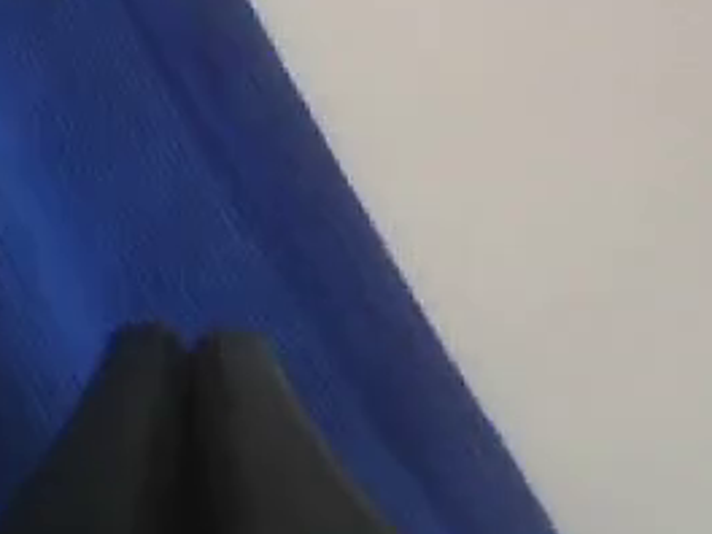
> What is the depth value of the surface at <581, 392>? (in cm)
Close to 20.4 cm.
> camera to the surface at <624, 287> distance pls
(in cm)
Estimated at 20.7 cm.
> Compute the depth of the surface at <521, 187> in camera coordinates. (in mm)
It's 206 mm away.
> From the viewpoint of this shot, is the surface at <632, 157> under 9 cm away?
no
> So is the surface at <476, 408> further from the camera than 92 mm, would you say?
yes
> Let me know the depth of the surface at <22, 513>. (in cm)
The camera is 8.5 cm from the surface at <22, 513>.
